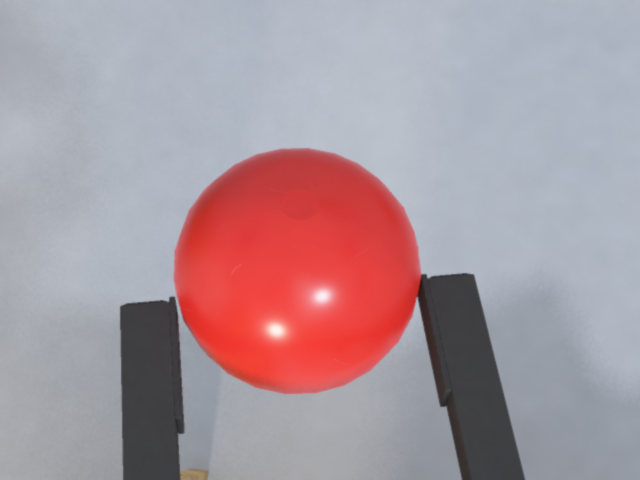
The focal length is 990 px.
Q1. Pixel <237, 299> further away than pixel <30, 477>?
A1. no

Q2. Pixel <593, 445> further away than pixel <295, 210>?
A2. yes

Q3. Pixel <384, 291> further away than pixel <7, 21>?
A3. no

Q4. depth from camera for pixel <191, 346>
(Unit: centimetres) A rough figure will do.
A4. 112 cm

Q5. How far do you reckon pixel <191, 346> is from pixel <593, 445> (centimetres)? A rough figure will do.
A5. 46 cm

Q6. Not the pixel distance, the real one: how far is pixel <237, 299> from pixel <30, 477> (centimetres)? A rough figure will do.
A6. 92 cm

